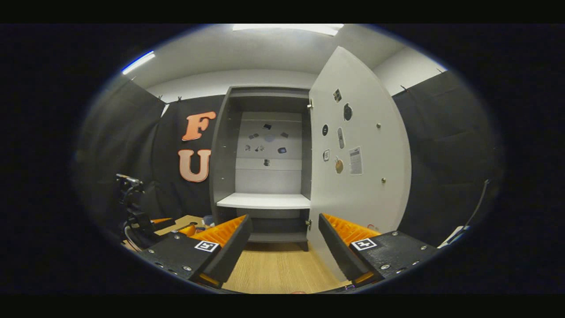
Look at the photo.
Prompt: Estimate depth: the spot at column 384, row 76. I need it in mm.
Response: 1198 mm

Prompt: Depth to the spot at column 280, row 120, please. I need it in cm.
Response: 84.1 cm

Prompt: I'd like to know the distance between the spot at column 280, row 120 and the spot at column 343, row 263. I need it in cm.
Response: 86.1 cm

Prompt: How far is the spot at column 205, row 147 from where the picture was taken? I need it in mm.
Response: 906 mm

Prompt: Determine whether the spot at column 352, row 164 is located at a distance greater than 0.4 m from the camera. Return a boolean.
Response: false

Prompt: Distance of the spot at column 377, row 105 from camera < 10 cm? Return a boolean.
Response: false

